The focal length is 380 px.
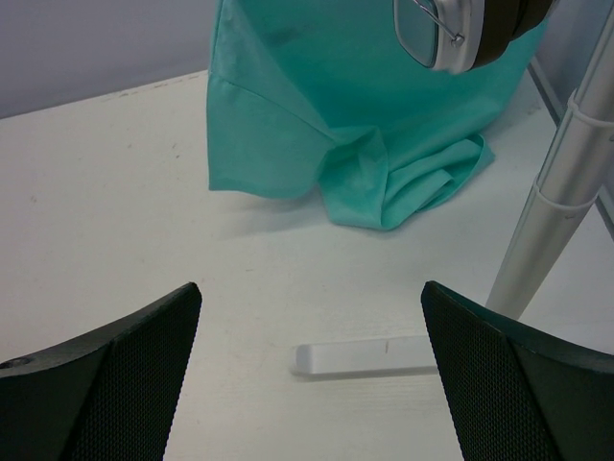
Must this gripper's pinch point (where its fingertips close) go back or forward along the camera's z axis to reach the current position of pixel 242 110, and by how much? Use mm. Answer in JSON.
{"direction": "forward", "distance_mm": 197}

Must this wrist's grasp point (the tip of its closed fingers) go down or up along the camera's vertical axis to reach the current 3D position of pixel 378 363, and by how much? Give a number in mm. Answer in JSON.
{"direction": "down", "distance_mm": 108}

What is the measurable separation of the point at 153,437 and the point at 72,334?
1.532ft

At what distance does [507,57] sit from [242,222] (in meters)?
0.370

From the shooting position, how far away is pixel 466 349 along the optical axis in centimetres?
10.8

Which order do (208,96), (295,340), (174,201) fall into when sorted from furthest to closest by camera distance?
(174,201), (295,340), (208,96)

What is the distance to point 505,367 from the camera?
0.086 meters

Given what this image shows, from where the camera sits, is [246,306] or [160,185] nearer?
[246,306]

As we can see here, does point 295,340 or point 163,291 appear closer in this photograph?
point 295,340

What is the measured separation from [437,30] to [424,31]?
0.036 ft

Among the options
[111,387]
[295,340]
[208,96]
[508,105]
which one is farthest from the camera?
[508,105]

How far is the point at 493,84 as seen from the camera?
0.429 m

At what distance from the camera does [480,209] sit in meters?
0.441

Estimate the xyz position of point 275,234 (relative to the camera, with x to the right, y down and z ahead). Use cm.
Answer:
(-5.0, -0.2, 48.8)

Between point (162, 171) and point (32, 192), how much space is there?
0.253m

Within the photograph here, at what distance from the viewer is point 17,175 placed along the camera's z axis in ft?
2.213

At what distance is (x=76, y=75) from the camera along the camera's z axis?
0.742 meters

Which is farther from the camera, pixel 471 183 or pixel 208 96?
pixel 471 183

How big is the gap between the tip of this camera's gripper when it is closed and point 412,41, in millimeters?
171

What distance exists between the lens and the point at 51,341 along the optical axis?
0.484 metres

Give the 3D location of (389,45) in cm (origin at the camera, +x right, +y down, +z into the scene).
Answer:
(7.3, -18.4, 36.1)

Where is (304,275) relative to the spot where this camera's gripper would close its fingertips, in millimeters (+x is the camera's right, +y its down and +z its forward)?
(-11, 28, 301)

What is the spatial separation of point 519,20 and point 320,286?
1.021 feet

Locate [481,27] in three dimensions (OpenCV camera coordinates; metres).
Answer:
(0.089, -0.112, 0.200)

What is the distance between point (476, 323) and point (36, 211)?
719 millimetres

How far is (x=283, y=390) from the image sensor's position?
0.391 metres

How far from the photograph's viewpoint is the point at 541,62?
1.808 feet
